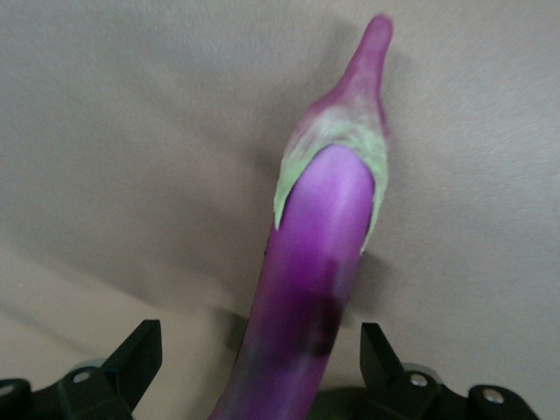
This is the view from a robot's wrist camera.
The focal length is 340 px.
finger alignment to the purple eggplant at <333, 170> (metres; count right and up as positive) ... (0.026, 0.081)
